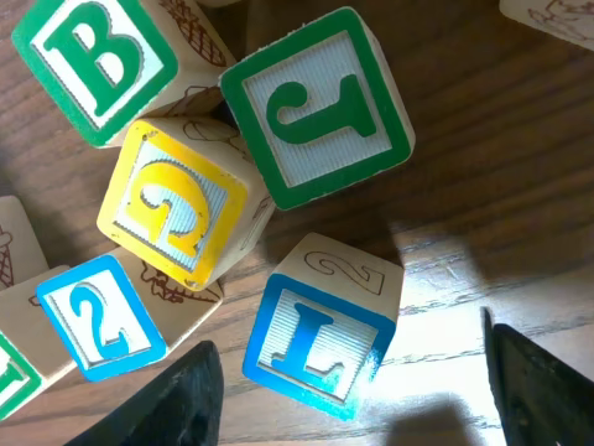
1. If the wooden cube @ [328, 310] is to end up where the yellow cube @ [188, 206] is now, must it go left or right in the camera view? Format: JSON
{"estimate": "left"}
2. Taking x as the pixel column, increasing rightward, which object would argmax over x return: the yellow cube @ [188, 206] or the wooden cube @ [328, 310]? Format: JSON
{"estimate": "the wooden cube"}
3. From the camera's perspective, should a hand pushing the blue-faced cube @ [94, 309] sideways toward the gripper start on its left or right side? Format: JSON
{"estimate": "left"}
